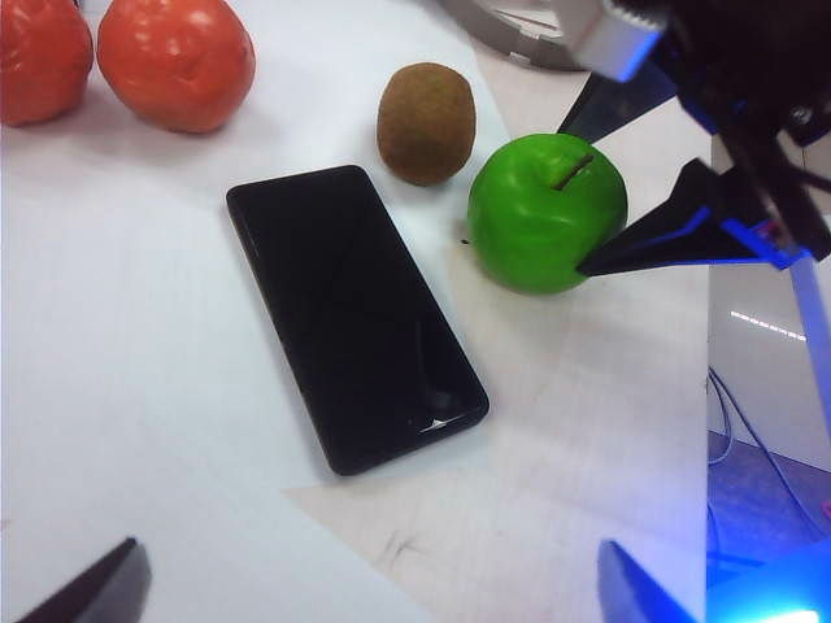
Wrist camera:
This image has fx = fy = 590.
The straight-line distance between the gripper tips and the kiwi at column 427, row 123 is 26.6 centimeters.
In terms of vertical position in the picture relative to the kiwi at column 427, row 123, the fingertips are further down.
